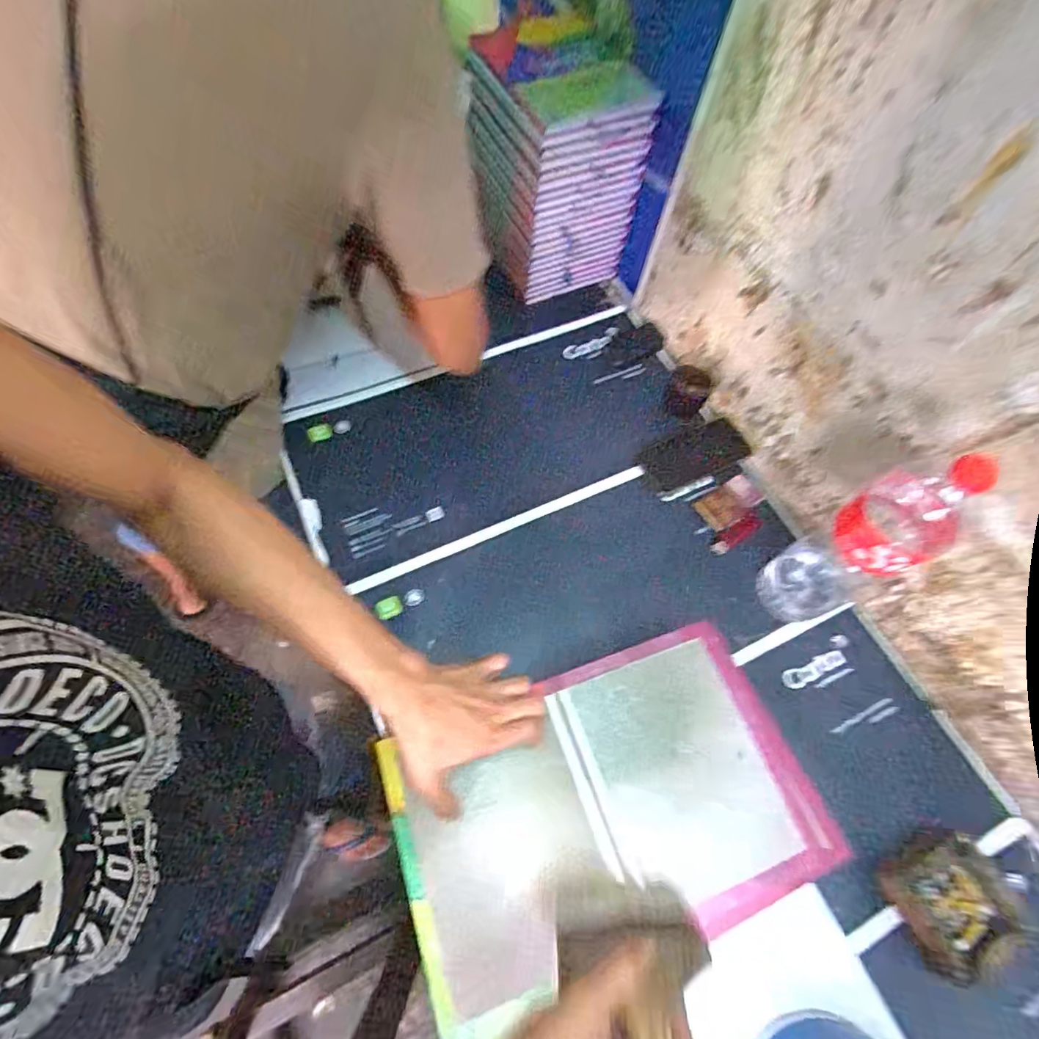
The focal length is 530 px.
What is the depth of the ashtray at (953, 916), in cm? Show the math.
Edge pixels: (912, 833), (996, 971)
Real size ≈ 16.8 cm
Size in pixels = √((996 − 912)² + (971 − 833)²) = 162 px
Distance = focal length × real size / size in pixels = 530 × 16.8 / 162 = 55.0 cm
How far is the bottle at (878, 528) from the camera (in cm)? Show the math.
Edge pixels: (756, 595), (999, 471)
Real size ≈ 29.7 cm
Size in pixels = √((999 − 756)² + (595 − 471)²) = 273 px
Distance = focal length × real size / size in pixels = 530 × 29.7 / 273 = 57.7 cm
